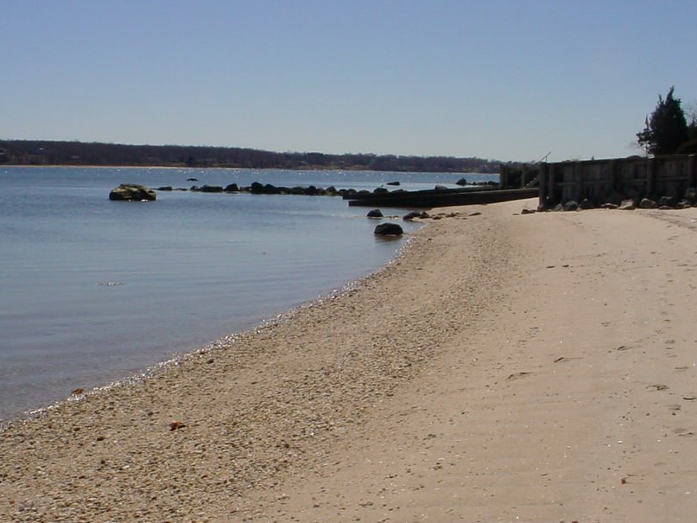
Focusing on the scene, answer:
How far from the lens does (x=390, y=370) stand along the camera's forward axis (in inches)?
397

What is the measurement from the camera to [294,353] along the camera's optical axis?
468 inches

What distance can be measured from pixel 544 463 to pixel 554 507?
30.4 inches

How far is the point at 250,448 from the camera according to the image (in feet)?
24.9

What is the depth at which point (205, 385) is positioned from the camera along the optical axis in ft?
33.9

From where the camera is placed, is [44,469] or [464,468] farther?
[44,469]

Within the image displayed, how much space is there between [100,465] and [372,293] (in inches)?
431

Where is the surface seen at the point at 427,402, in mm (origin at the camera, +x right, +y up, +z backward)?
(744, -1319, -8336)

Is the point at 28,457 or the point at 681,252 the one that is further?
the point at 681,252

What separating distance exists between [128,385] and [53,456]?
108 inches

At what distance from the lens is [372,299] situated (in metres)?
17.0

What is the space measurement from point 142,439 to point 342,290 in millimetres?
11153

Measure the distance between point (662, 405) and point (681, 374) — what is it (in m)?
0.88

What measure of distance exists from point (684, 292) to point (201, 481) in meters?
7.51

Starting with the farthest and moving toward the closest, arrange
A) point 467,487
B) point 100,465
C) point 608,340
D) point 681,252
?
point 681,252, point 608,340, point 100,465, point 467,487

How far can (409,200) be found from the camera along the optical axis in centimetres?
5773

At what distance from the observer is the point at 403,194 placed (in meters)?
59.6

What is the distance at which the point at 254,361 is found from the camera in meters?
11.6

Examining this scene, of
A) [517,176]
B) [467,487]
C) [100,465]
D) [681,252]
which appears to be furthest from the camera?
[517,176]

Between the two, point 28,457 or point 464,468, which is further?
point 28,457

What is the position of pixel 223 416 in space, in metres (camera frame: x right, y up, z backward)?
(-1.25, -1.55, -8.84)

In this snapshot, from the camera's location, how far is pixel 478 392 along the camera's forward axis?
27.4 ft

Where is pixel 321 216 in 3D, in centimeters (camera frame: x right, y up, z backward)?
(-162, 270, -5379)
